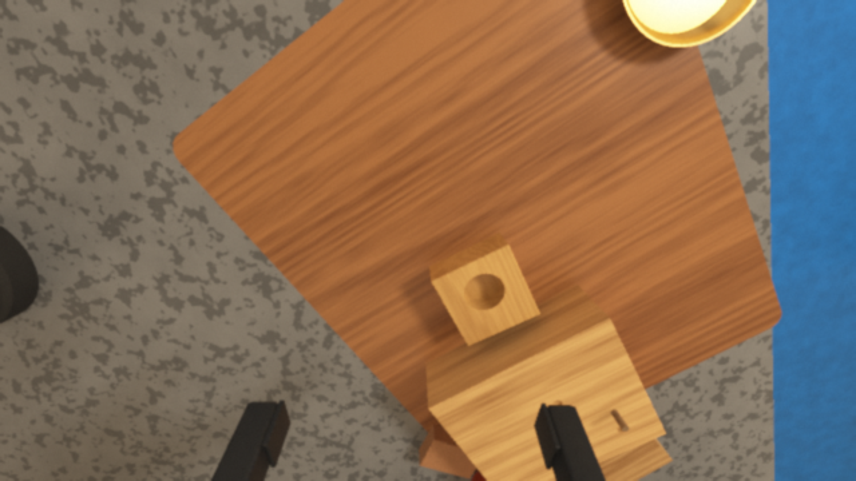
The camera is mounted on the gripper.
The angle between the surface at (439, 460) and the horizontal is 0 degrees.
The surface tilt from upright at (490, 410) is 90 degrees.
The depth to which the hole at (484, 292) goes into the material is 15 mm.
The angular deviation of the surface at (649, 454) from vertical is 90 degrees.
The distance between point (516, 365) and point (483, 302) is 48 mm.
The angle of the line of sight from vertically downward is 20 degrees.
